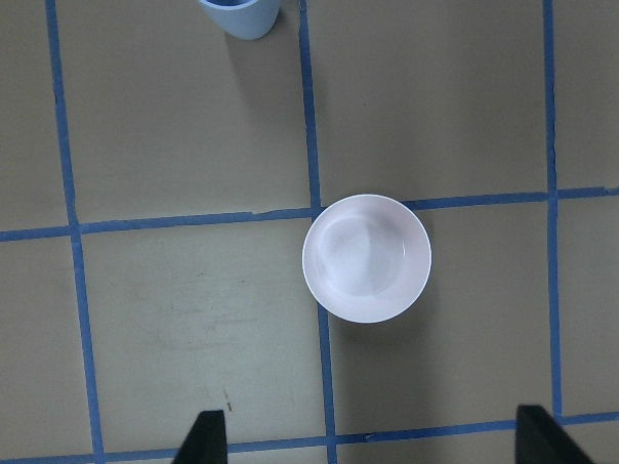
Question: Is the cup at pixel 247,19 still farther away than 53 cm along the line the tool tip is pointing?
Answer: nope

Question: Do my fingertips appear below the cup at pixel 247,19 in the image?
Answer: yep

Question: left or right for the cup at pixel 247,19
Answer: left

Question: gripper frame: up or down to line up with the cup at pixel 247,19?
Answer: up

